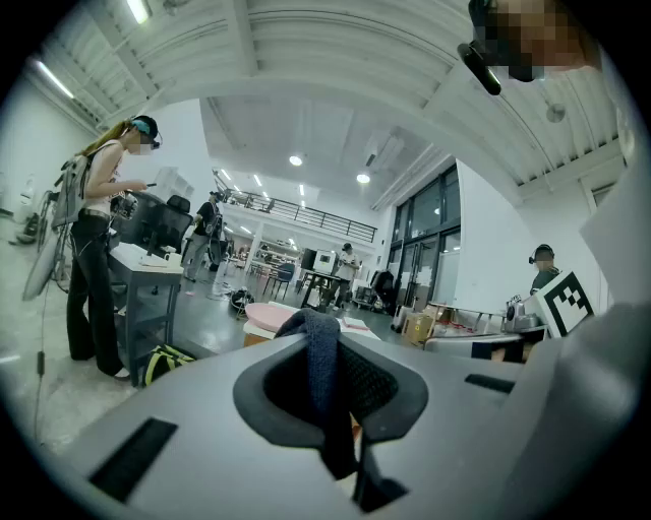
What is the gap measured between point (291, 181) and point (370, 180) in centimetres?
337.9

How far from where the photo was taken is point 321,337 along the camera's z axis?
0.089 m

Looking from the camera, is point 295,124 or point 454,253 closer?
point 454,253

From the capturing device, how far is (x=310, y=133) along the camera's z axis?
421.8 centimetres

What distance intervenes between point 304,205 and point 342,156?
266.4 centimetres

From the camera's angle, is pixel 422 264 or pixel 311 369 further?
pixel 422 264

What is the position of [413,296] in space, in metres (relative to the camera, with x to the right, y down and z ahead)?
(2.630, 1.141, 4.053)

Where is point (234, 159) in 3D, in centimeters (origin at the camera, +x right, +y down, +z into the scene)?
(-381.5, -419.7, 546.1)

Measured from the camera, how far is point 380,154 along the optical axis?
4.415 metres

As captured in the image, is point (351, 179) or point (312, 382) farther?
point (351, 179)

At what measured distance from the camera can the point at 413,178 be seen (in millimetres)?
4633

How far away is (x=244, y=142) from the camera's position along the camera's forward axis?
4676 mm

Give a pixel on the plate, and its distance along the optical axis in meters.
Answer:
(268, 315), 0.625 meters

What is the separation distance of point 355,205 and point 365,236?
152.2 centimetres

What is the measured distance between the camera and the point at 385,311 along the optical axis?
4.672 meters

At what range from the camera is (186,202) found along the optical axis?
169.6 cm

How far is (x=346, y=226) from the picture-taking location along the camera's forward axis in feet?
22.309

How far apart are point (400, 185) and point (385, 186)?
0.741 metres

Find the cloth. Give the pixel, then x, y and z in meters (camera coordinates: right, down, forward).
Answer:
(317, 349), at (-0.003, 0.056, 0.084)
